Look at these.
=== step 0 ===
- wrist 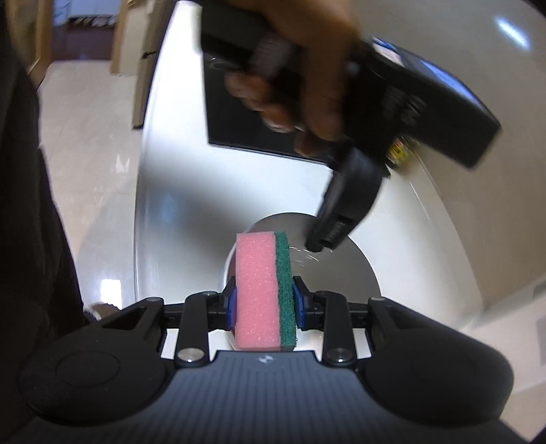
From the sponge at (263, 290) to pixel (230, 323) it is 2.6cm.
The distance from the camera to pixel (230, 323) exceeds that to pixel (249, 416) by 6.0cm.
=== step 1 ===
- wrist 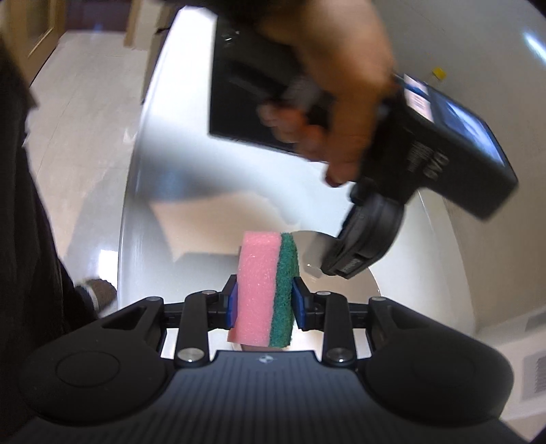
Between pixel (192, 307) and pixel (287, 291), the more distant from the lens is pixel (287, 291).
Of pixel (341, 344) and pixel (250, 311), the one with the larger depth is pixel (250, 311).
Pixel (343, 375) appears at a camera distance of 4.9cm.
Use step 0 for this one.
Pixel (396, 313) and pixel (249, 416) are 6.3cm apart.
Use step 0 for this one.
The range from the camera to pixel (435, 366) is 4.4cm.
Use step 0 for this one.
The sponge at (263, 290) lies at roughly 11.8cm from the camera.
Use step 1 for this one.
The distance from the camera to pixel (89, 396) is 3.3cm.
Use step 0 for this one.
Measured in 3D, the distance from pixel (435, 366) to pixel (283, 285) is 8.3cm.
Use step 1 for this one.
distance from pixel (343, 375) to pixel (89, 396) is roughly 5.8cm
